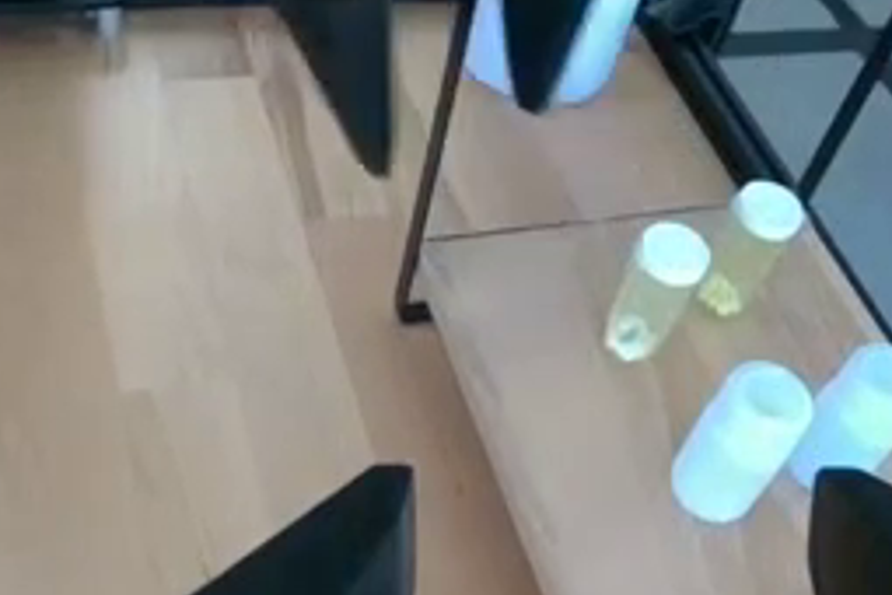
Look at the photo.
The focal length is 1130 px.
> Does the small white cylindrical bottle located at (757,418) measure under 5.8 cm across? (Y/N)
Y
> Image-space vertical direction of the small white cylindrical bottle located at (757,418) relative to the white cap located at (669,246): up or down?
down
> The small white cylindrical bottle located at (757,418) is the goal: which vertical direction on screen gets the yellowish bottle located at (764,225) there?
down
